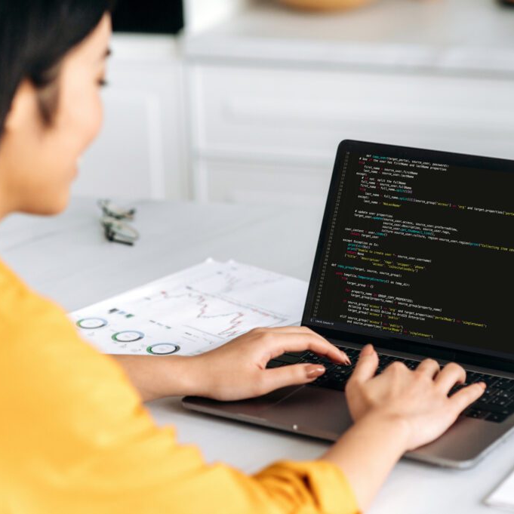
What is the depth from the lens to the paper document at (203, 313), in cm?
195.2
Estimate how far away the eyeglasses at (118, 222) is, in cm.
221.6
